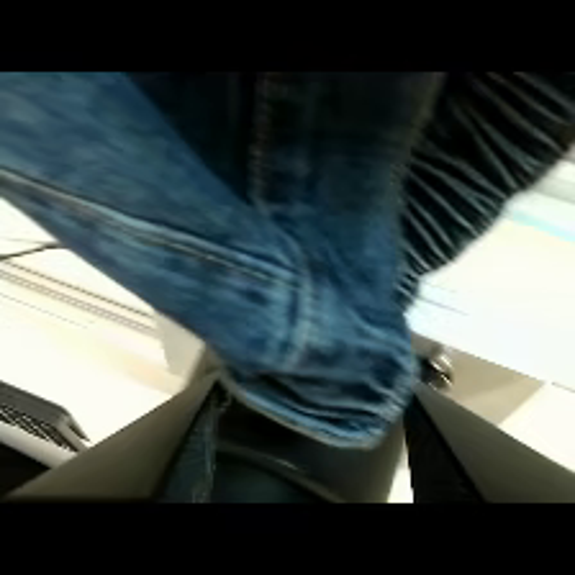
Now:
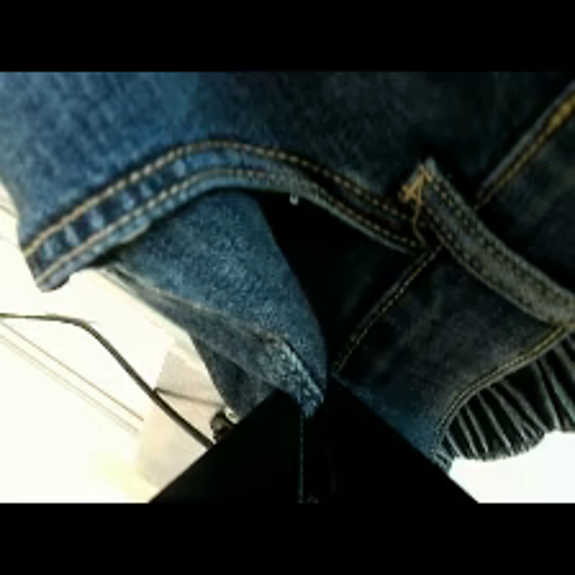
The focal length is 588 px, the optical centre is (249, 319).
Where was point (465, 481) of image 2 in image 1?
[467, 287]
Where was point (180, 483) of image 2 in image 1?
on the gripper
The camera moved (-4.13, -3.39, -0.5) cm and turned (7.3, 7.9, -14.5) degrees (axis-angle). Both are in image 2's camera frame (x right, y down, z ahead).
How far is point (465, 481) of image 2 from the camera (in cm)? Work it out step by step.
Match in image 1: (467, 287)
Lens distortion: small
Without the rotation = (467, 287) rotated by (-7.3, -7.9, 14.5) degrees = (372, 405)
Parallax in x = 372 - 465 = -93 px
Pixels from centre = 372 - 249 = 123 px
Depth = (focal length · move right - pixels from centre · move ahead) / parallax = (588 · (-4.13) - 123 · (-0.5)) / (-93) = (-2428.44 - (-61.5)) / (-93) = -2366.94 / (-93) = 25.5 cm
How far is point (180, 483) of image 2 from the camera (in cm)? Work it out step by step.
Match in image 1: it moves with the camera, so can't triangulate
Estimated depth ≈ 10.1 cm
